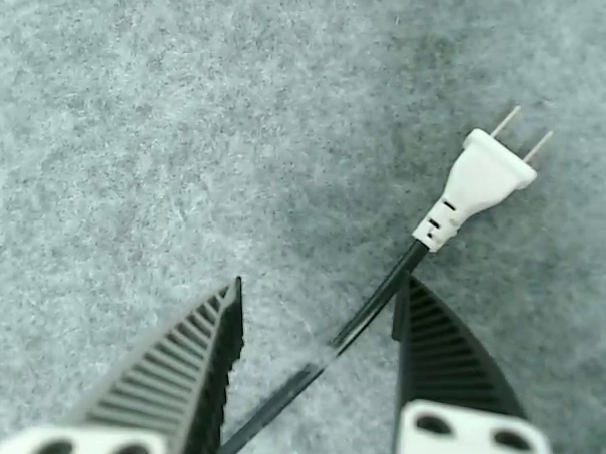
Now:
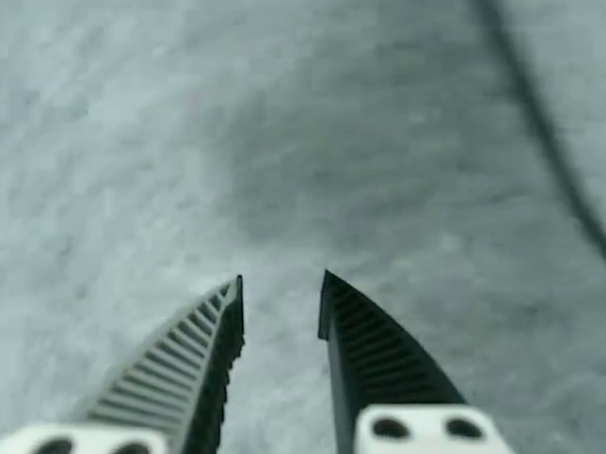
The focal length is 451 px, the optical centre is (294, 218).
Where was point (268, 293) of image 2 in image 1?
[294, 254]
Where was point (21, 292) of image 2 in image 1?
[88, 257]
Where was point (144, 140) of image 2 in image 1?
[195, 129]
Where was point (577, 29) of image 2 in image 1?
[548, 19]
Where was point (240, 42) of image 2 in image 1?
[272, 50]
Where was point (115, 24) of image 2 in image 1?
[179, 44]
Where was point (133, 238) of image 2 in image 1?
[182, 208]
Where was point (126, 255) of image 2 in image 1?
[175, 223]
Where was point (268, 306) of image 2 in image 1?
[294, 266]
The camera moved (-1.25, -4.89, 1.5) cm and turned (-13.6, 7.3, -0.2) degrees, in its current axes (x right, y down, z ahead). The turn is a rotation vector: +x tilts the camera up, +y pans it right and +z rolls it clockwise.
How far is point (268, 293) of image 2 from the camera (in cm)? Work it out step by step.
In image 1: (294, 254)
Lens distortion: small
Corrected for the turn = (294, 254) rotated by (13.6, -7.3, 0.2) degrees = (236, 146)
Parallax in y = 146 − 293 = -147 px
Pixels from centre = 146 − 218 = -72 px
Depth = (focal length × move down − pixels from centre × move ahead) / parallax = (451 × (-4.89) − (-72) × 1.5) / (-147) = (-2205.39 − (-108)) / (-147) = -2097.39 / (-147) = 14.3 cm
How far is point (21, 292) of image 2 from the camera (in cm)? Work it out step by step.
In image 1: (88, 257)
Lens distortion: small
Corrected for the turn = (88, 257) rotated by (13.6, -7.3, 0.2) degrees = (12, 147)
Parallax in y = 147 − 292 = -145 px
Pixels from centre = 147 − 218 = -71 px
Depth = (focal length × move down − pixels from centre × move ahead) / parallax = (451 × (-4.89) − (-71) × 1.5) / (-145) = (-2205.39 − (-106.5)) / (-145) = -2098.89 / (-145) = 14.5 cm
